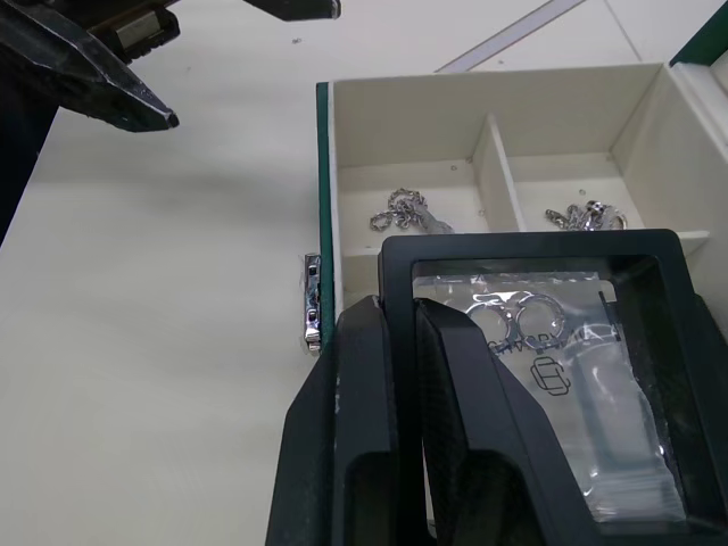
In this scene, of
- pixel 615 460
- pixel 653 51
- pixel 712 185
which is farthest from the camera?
pixel 653 51

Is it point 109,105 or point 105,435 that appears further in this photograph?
point 105,435

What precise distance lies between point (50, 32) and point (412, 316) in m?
0.132

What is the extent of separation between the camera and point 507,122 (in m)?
0.234

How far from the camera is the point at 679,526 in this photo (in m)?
0.090

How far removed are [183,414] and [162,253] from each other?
88mm

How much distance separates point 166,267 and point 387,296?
16.9cm

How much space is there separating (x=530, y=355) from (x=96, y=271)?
218mm

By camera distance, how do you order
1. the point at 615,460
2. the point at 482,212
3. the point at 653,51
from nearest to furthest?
the point at 615,460 → the point at 482,212 → the point at 653,51

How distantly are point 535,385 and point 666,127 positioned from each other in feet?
0.590

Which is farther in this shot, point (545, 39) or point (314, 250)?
point (545, 39)

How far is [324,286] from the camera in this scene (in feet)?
0.523

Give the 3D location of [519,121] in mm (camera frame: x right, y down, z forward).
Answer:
(82, -81, 234)

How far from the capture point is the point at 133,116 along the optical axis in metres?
0.133

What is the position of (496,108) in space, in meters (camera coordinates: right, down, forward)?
(0.068, -0.086, 0.228)

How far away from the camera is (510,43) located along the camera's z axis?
31.3 cm

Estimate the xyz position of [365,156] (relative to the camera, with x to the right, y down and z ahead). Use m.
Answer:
(0.001, -0.067, 0.250)

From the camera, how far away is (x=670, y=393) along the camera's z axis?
9.7cm

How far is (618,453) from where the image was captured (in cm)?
9.9

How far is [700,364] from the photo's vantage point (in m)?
0.094

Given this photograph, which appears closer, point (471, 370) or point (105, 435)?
point (471, 370)

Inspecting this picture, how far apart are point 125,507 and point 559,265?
0.182m

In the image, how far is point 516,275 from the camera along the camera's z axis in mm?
112
